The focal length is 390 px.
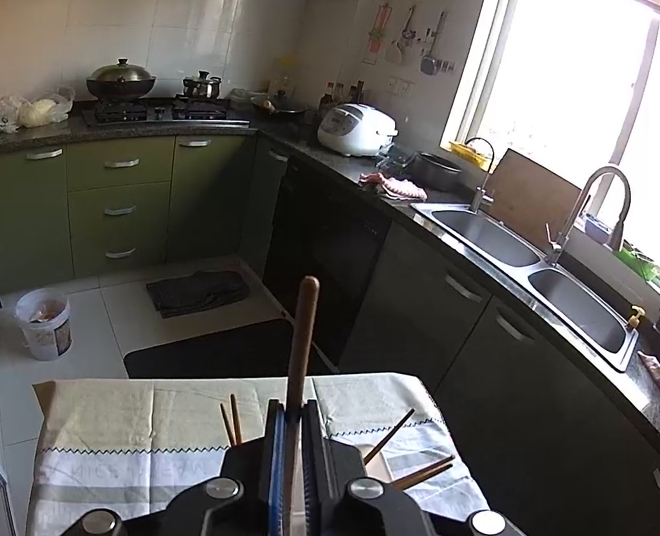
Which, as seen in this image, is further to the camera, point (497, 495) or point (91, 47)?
point (91, 47)

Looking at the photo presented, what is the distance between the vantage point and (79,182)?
1.35 meters

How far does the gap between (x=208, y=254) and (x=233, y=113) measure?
2.462 ft

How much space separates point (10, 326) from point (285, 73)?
2.04m

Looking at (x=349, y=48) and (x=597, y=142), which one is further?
(x=349, y=48)

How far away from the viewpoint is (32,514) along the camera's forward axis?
0.914 feet

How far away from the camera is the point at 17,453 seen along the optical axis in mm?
873

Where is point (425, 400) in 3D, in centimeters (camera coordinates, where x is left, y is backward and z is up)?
(-16.9, -63.4, -22.3)

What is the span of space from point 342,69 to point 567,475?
2048 mm

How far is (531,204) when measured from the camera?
52.84 inches

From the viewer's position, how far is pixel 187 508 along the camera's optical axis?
0.207ft

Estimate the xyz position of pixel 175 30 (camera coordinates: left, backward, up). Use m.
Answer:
(0.763, -1.680, 1.294)

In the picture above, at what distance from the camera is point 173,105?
171.5 centimetres

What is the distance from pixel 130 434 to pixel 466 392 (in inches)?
36.67

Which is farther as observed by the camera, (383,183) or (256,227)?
(256,227)

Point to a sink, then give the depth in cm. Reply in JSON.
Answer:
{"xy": [530, 257], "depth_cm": 123.9}

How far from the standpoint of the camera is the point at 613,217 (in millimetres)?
1212

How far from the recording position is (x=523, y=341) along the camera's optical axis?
2.980ft

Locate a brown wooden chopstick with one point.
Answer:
[300, 340]
